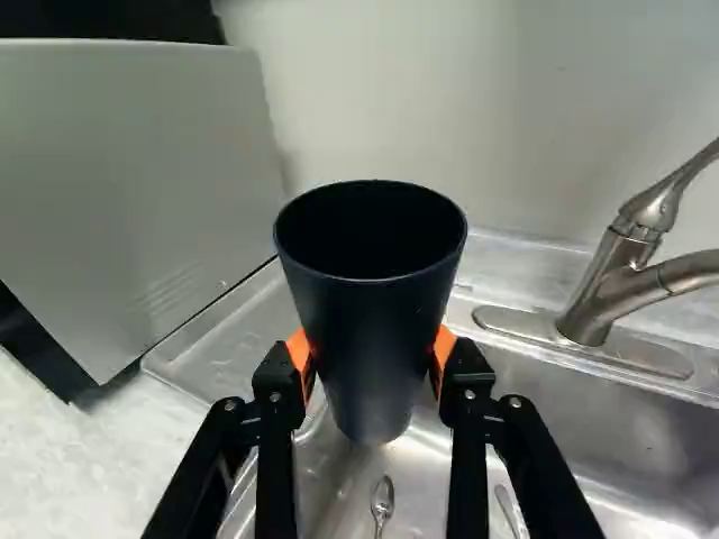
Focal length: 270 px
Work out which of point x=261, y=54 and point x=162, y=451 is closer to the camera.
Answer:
Point x=162, y=451.
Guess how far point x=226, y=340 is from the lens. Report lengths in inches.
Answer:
14.2 in.
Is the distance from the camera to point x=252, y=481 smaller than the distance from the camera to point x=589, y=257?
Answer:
Yes.
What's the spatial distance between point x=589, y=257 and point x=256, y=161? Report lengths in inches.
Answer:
19.8 in.
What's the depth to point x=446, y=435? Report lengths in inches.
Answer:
17.1 in.
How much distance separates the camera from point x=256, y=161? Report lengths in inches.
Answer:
15.6 in.
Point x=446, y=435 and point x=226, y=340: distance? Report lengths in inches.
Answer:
14.6 in.
